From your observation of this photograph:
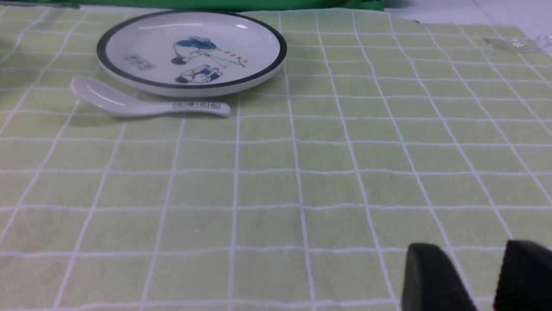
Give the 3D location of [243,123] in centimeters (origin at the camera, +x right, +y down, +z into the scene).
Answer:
(-2.5, -2.5, 35.8)

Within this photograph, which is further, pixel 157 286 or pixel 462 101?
pixel 462 101

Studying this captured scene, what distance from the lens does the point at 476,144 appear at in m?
0.342

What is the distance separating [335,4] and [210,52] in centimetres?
20.8

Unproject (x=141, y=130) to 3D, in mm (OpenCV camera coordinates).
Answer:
(-99, -19, 346)

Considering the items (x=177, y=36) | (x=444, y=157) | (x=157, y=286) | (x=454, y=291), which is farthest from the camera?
(x=177, y=36)

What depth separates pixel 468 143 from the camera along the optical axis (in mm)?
343

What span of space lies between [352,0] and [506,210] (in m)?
0.376

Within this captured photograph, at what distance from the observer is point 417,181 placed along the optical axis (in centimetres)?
30.5

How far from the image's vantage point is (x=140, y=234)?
0.859ft

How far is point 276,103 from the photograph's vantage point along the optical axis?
15.11 inches

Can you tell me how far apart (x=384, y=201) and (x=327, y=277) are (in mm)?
72

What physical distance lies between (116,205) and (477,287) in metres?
0.207

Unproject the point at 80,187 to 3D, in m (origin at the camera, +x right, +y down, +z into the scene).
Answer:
(-0.120, 0.020, 0.293)

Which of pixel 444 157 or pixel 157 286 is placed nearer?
pixel 157 286

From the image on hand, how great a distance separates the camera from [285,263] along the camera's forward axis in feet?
0.809

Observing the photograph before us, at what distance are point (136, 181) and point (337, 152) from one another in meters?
0.137

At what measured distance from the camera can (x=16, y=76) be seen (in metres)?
0.403

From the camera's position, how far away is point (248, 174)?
307mm

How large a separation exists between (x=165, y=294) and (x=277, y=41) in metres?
0.281

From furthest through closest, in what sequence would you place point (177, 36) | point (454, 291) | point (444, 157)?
point (177, 36) → point (444, 157) → point (454, 291)

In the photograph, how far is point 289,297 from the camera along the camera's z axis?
0.753 ft

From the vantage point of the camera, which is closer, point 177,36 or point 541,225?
point 541,225
